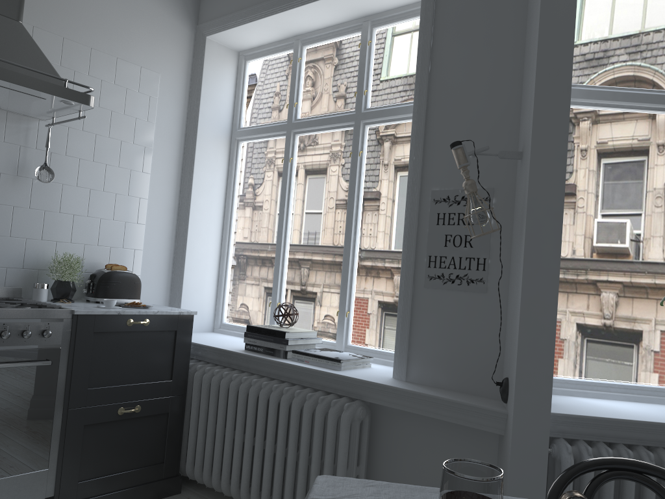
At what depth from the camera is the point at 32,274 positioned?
10.5 ft

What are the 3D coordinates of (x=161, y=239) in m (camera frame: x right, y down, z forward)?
(-1.14, -0.07, 3.85)

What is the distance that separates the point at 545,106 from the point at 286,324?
1.91m

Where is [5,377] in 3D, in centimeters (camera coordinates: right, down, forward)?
(-145, 56, 255)

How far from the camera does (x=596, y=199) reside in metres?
2.75

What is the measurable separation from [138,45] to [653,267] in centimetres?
322

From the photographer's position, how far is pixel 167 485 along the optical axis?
320cm

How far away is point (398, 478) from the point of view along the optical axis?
269 centimetres

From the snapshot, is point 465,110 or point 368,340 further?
point 368,340

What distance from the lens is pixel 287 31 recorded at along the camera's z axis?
3771 mm

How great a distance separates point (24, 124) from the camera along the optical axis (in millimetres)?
3153

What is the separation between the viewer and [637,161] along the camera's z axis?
2751mm

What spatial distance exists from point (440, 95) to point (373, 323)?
1308mm

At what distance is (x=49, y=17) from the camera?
3238 mm

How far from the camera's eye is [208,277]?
405 centimetres

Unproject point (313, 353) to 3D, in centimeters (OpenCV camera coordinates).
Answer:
(-10, 54, 302)

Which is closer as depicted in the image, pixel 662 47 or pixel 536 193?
pixel 536 193

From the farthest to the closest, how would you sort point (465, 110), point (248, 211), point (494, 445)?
point (248, 211), point (465, 110), point (494, 445)

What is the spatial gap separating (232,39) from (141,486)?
9.44 feet

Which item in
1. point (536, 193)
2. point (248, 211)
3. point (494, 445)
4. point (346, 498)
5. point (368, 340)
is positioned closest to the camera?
point (346, 498)

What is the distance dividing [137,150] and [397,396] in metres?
2.29

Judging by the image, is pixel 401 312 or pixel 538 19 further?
pixel 401 312

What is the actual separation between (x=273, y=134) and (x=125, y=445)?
2.12 m
